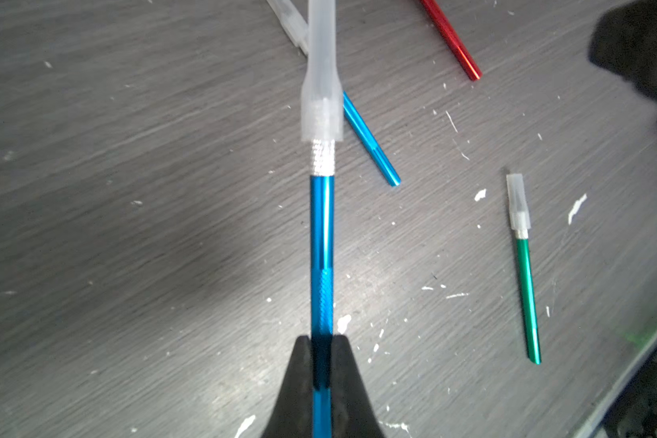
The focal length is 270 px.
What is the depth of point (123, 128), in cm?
13.0
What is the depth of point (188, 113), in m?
0.140
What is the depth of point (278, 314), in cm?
15.2
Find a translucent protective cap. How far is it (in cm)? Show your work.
Location: (518, 205)
Endpoints: (514, 174), (521, 230)
Apparent span = √((521 − 514)² + (230 − 174)²) = 56 px
True span ≈ 4.1 cm
Distance = focal length × true span / apparent span = 270 × 4.1 / 56 = 19.8 cm
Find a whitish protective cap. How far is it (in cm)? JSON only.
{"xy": [292, 21], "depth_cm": 15.4}
